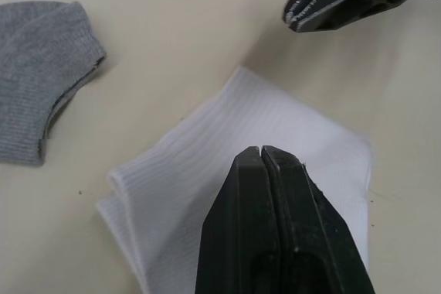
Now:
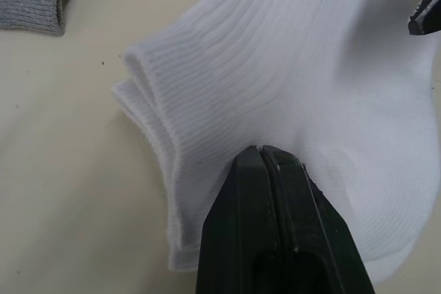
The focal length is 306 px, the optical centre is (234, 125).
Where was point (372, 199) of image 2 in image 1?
out of view
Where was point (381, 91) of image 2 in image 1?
hidden
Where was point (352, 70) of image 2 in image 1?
hidden
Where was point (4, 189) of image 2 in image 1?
out of view
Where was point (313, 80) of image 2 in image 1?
hidden
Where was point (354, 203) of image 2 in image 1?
out of view
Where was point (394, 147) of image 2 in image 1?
hidden
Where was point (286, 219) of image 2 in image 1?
on the gripper
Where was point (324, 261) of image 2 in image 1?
on the gripper
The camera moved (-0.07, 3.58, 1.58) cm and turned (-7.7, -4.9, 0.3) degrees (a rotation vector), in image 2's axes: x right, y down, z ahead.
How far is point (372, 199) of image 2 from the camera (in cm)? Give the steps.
Match in image 1: out of view, so can't triangulate
Depth by eye ≈ 9.8 cm
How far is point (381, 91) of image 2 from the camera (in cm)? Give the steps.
Match in image 1: hidden, so can't triangulate
Depth by eye ≈ 11.2 cm
